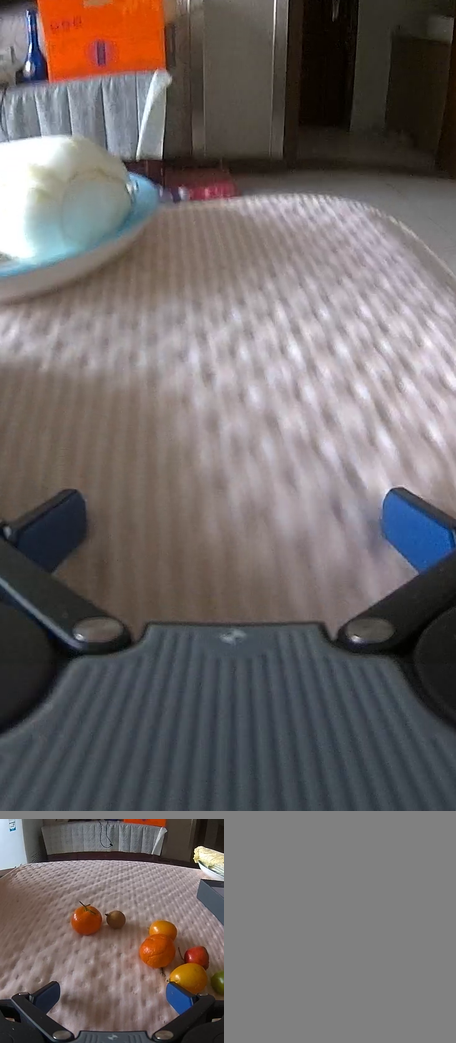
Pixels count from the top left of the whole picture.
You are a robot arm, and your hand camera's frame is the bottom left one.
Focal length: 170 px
direct distance the stem at x=86, y=908–the red apple at x=196, y=956: 14 cm
distance from camera to the small brown fruit at x=115, y=919: 23 cm
the pink quilted table cover at x=32, y=936 camera depth: 22 cm
dist the green fruit at x=223, y=982 to the pink quilted table cover at x=32, y=936: 24 cm
